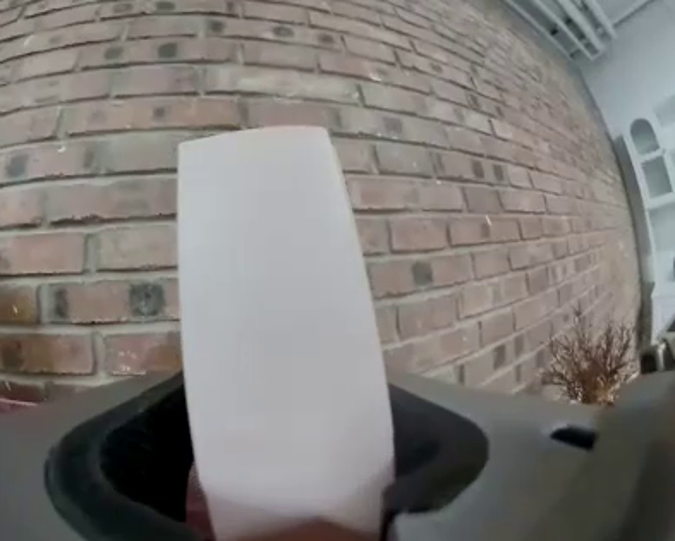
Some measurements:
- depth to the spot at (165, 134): 23.8 centimeters.
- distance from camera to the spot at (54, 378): 16.8 centimeters.
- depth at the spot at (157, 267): 23.1 centimeters.
